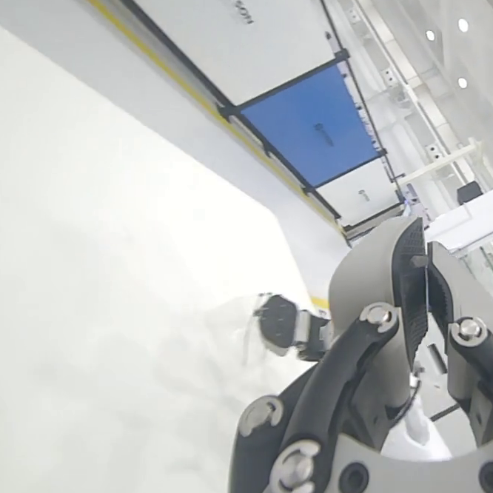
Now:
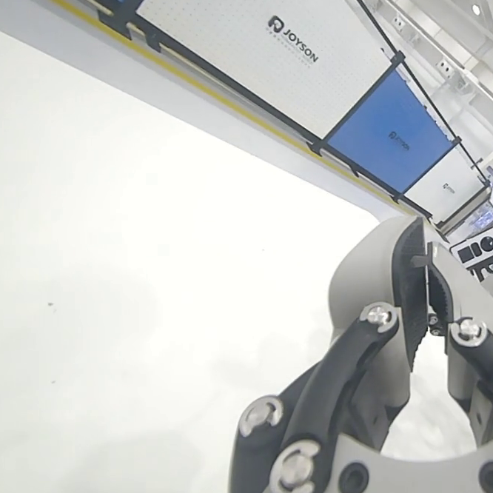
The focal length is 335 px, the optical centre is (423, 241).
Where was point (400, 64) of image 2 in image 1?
[343, 61]
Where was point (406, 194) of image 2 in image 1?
[318, 189]
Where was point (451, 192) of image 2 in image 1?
[366, 199]
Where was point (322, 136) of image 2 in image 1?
[236, 103]
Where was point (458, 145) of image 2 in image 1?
[383, 156]
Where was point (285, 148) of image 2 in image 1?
[188, 103]
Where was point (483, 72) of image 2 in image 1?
[423, 93]
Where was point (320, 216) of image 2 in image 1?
[205, 205]
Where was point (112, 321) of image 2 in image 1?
out of view
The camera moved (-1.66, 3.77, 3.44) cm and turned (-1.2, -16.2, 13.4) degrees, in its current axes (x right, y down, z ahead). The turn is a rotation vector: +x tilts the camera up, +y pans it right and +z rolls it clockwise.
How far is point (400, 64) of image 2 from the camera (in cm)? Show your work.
Same point in image 1: (343, 61)
Lens distortion: small
With the camera's turn undone = (343, 61) rotated by (1.2, 16.2, -13.4) degrees = (399, 72)
Shift in y = 72 - 64 = 8 px, too small to triangulate
Depth by eye ~ 237.5 cm
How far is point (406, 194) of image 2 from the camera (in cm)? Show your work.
Same point in image 1: (318, 189)
Lens distortion: small
With the camera's turn undone = (318, 189) rotated by (1.2, 16.2, -13.4) degrees = (406, 198)
Shift in y = 198 - 194 = 4 px, too small to triangulate
Depth by eye ~ 367.6 cm
